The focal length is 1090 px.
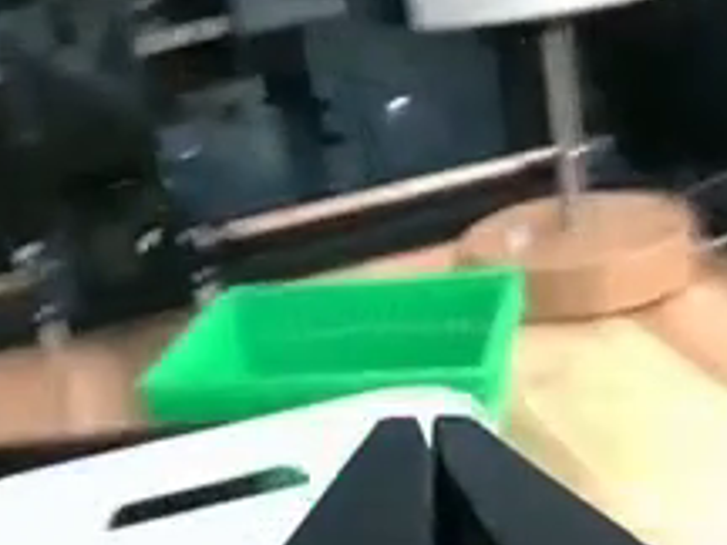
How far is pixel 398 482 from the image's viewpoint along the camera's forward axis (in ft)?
0.287

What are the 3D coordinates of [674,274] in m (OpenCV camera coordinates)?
(0.178, 0.001, 0.635)

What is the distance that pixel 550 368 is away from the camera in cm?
57.6

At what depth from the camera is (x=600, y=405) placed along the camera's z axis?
1.744ft

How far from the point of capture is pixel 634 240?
64.1 centimetres

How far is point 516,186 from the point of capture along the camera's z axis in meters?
0.839

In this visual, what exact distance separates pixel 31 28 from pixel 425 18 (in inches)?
8.50

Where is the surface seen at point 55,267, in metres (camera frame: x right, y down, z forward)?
(-0.212, -0.003, 0.744)

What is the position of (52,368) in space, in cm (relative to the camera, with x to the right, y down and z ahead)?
(-19.9, 6.1, 69.1)

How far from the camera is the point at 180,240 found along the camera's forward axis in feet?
2.479

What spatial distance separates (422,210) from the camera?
32.74 inches

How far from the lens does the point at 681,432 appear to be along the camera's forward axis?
19.54 inches

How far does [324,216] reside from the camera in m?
0.852

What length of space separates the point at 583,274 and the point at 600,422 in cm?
12.7
